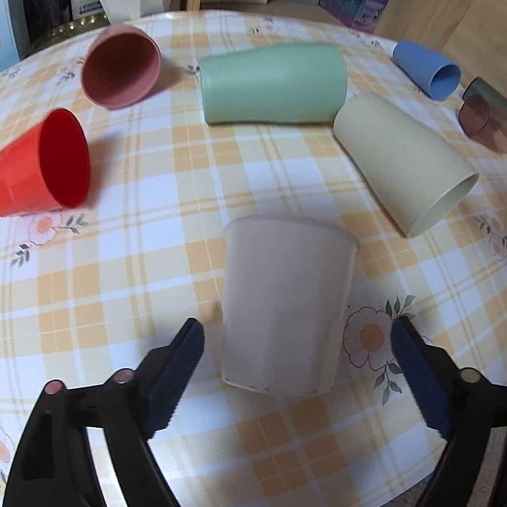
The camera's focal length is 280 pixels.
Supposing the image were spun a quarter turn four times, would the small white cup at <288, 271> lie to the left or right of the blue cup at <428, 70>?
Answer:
Left
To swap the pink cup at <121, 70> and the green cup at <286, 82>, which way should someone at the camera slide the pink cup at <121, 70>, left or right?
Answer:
Right
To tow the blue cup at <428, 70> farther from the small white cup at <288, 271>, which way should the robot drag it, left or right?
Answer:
Right
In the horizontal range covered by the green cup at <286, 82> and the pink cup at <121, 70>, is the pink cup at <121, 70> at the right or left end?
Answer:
Left
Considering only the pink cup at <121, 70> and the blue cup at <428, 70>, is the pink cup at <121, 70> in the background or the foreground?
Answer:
The foreground
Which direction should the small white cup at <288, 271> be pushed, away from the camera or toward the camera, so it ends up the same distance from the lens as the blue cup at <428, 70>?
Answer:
Away from the camera
